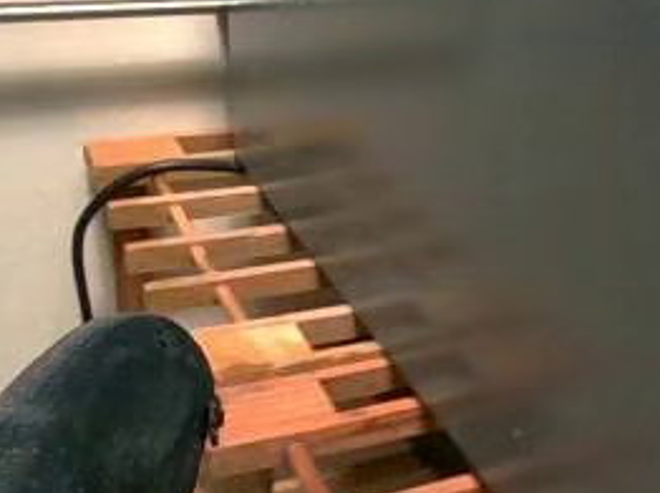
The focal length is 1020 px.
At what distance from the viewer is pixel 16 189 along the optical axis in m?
0.60

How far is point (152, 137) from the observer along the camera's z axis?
0.61 meters

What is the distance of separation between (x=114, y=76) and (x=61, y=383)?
0.53 meters

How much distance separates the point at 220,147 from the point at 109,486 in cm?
55.1

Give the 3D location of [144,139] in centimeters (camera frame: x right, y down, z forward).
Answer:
(-10.7, -6.2, 61.0)

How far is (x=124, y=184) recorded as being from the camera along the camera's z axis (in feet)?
1.89

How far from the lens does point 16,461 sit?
0.07 m

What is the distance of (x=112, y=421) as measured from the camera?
81 mm

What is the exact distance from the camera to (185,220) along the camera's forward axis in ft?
1.78

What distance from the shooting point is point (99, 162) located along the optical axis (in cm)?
58.7

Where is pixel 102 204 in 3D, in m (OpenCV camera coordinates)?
(-0.125, -0.023, 0.581)

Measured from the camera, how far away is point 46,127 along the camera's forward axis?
58.8cm

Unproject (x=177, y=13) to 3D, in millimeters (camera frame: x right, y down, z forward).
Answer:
(-82, -128, 572)

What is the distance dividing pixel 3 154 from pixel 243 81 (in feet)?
0.47

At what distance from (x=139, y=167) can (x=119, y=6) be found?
8.7cm

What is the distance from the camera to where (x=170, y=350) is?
9.7 cm
